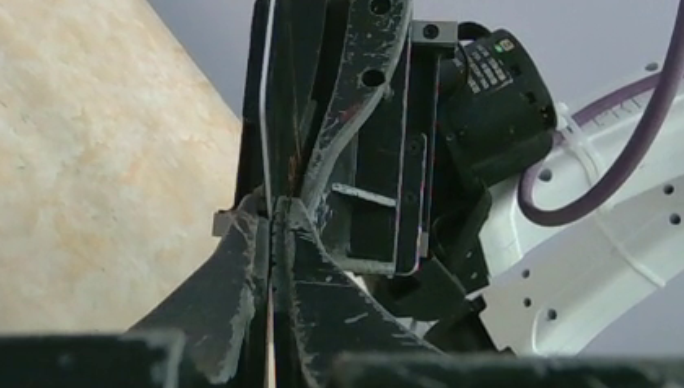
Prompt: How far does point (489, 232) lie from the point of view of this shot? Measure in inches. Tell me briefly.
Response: Point (489, 232) sits 14.8 inches from the camera.

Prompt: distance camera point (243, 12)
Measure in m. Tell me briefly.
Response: The estimated depth of point (243, 12) from the camera is 0.861 meters.

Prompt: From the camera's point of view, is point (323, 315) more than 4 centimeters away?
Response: yes

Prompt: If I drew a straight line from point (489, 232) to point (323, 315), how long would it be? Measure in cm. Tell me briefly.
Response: Measured point to point, point (489, 232) and point (323, 315) are 29.6 centimeters apart.

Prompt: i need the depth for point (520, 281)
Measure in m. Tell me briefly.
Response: From where the picture was taken, point (520, 281) is about 0.511 meters away.

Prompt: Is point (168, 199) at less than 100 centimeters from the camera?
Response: yes

